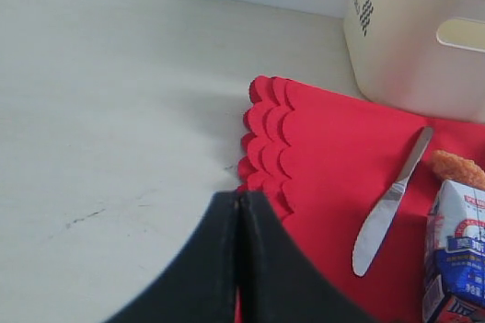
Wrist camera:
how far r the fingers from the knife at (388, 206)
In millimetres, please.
277
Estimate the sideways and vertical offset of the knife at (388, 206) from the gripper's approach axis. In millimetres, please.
right: 118 / down: 133
